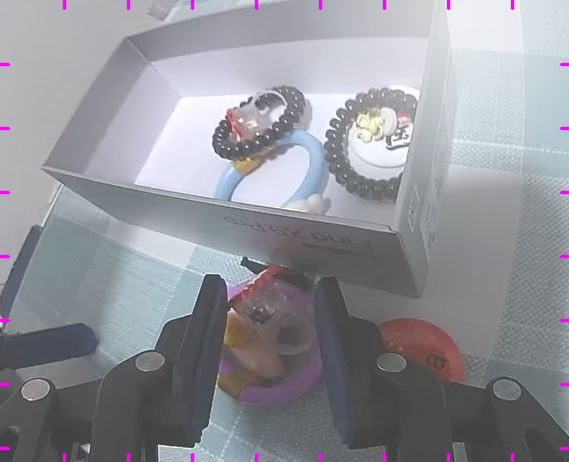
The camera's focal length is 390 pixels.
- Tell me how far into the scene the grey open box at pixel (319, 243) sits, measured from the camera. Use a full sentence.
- The camera sees the grey open box at pixel (319, 243) at a depth of 4.3 inches.
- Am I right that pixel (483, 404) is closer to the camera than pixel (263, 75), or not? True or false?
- true
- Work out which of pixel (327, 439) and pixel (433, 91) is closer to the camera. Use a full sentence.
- Out of pixel (327, 439) and pixel (433, 91), closest to the camera is pixel (433, 91).
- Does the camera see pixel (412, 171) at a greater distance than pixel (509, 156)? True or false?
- false
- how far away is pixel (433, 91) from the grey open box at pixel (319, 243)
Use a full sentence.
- The segment joining the grey open box at pixel (319, 243) and pixel (433, 91) has a length of 2.2 inches.
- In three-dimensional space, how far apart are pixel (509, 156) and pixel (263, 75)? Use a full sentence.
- The Euclidean distance from pixel (509, 156) to pixel (263, 75) measures 5.2 inches.
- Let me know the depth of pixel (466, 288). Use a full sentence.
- The camera sees pixel (466, 288) at a depth of 5.1 inches.
